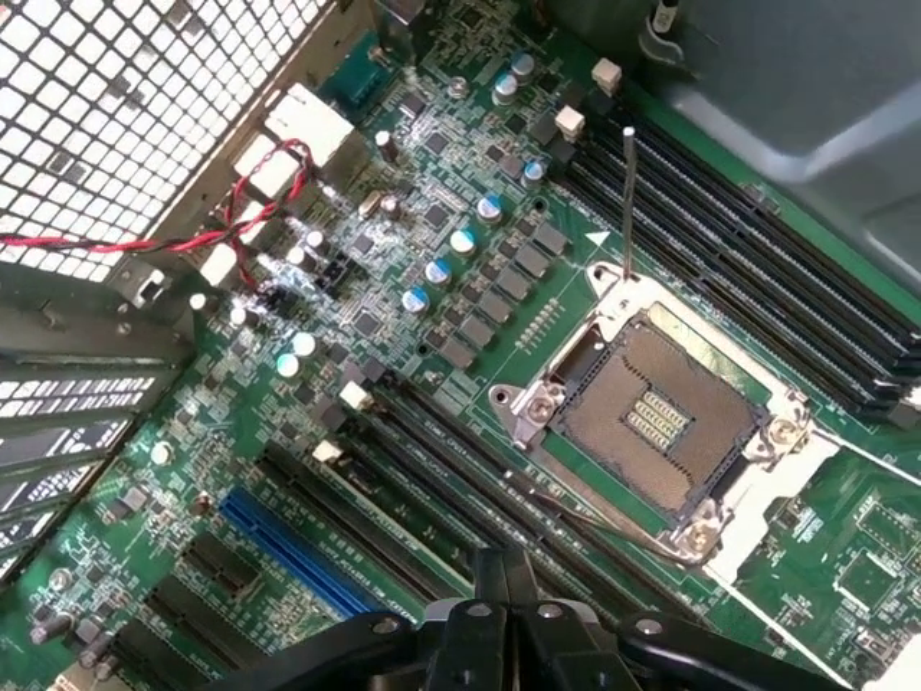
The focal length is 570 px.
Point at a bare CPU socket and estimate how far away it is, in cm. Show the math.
Location: (659, 418)
Edges: (591, 364), (723, 474)
Size in pixels = √((723 - 591)² + (474 - 364)²) = 172 px
Real size ≈ 5.9 cm
Depth = focal length × real size / size in pixels = 570 × 5.9 / 172 = 19.6 cm
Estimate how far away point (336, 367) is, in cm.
20.4
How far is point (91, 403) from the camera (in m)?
0.17
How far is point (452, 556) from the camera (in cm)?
19.8
